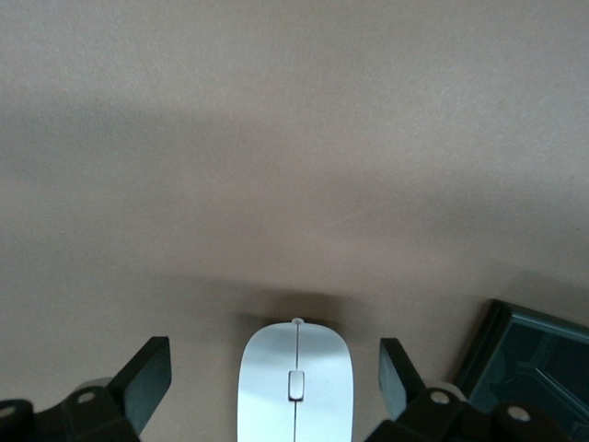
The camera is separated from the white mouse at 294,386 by 0.166 meters.
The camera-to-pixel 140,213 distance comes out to 0.167 meters.
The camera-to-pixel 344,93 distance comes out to 0.153 meters.
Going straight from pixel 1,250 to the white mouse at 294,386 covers 0.156 meters.
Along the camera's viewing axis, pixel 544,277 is 0.172 meters out.
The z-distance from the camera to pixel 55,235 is 0.170 meters.
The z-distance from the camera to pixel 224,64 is 0.151 meters.
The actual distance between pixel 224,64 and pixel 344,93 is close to 0.053 meters.
